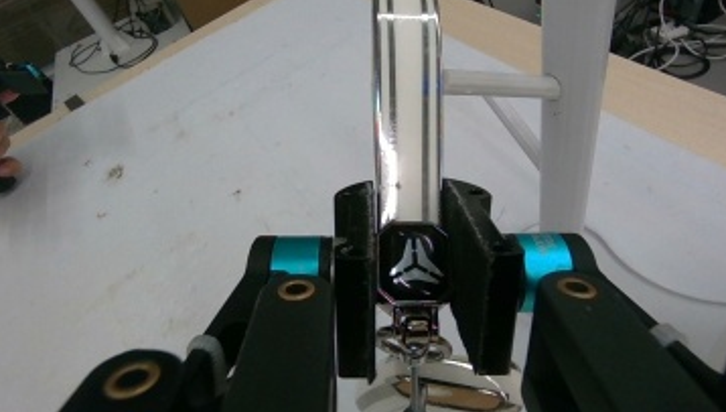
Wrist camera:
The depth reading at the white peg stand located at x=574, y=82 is 139 millimeters.
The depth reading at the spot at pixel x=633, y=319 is 61 millimeters.
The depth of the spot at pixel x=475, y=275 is 77 millimeters.
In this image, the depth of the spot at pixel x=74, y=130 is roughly 509 millimeters.
